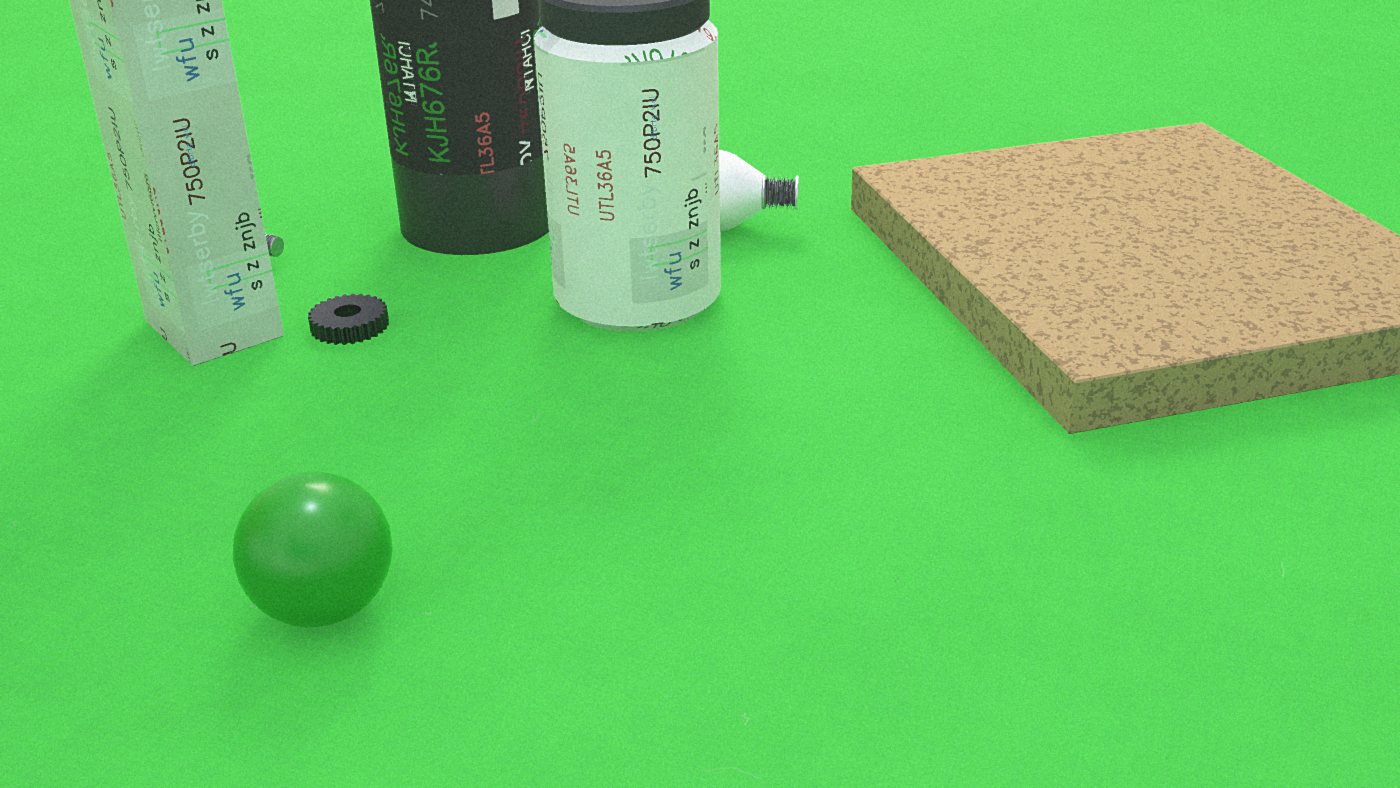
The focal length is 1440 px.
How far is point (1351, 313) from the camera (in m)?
0.562
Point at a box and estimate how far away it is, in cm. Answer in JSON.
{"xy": [1144, 270], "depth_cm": 59.8}
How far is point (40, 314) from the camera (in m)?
0.634
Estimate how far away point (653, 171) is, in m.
0.567
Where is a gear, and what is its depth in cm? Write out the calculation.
Location: (348, 319)
Edge pixels: (309, 323), (387, 314)
Apparent span = √((387 − 309)² + (323 − 314)²) = 79 px
Physical span ≈ 3.2 cm
Depth = focal length × physical span / apparent span = 1440 × 3.2 / 79 = 58.3 cm
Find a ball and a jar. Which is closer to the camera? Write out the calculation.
Ball: pixel (312, 549), depth ≈ 41.8 cm
Jar: pixel (631, 159), depth ≈ 56.3 cm
Depths: 41.8 < 56.3
Closer: ball
